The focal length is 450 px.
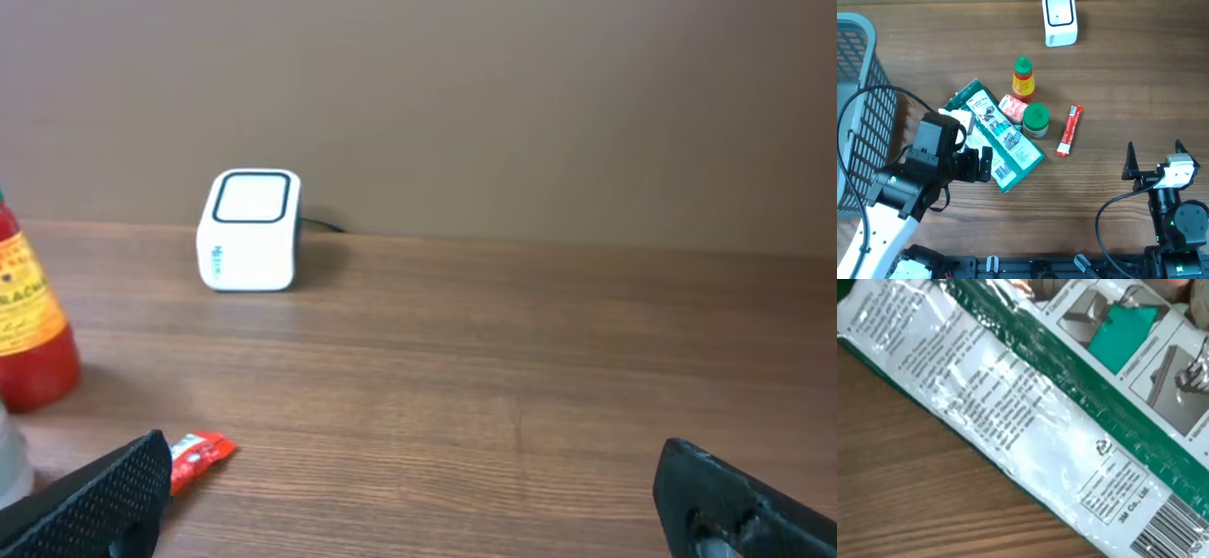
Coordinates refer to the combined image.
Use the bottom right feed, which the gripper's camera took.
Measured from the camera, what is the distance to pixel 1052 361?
0.226 m

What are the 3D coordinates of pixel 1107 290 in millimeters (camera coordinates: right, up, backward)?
(43, 64, -228)

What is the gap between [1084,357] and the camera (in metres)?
0.224

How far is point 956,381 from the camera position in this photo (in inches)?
9.28

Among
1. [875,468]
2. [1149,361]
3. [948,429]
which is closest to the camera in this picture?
[1149,361]

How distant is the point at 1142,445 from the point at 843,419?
165 millimetres

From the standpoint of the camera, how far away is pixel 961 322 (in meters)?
0.234

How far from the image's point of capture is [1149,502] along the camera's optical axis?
0.733 feet

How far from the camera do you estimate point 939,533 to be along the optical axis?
0.258m

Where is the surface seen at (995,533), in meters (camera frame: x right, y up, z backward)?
(-0.015, -0.065, -0.257)

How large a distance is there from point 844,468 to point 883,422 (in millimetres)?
32

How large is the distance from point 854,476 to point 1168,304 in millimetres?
193

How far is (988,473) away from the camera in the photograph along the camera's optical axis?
263 mm

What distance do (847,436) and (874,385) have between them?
0.103ft

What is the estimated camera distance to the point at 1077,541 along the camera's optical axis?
0.256 meters

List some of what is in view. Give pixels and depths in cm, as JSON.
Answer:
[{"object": "black barcode", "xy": [1173, 537], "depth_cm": 22.3}, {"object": "green-and-white plastic pouch", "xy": [1063, 412], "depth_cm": 22.6}]

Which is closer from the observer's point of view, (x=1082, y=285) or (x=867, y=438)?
(x=1082, y=285)

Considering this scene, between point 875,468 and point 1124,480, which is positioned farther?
point 875,468
